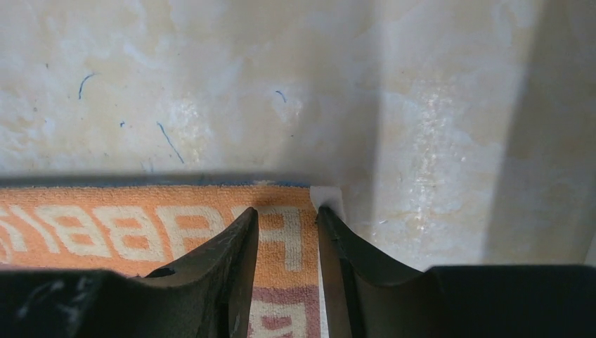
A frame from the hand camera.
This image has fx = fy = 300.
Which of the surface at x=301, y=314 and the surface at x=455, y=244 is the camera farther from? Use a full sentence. Of the surface at x=301, y=314 and the surface at x=455, y=244, the more remote from the camera is the surface at x=301, y=314.
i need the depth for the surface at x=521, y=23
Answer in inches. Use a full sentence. The surface at x=521, y=23 sits 4.4 inches from the camera.
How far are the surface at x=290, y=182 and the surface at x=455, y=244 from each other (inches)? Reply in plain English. Straight-line distance, the surface at x=290, y=182 to the surface at x=455, y=244: 3.4 inches.
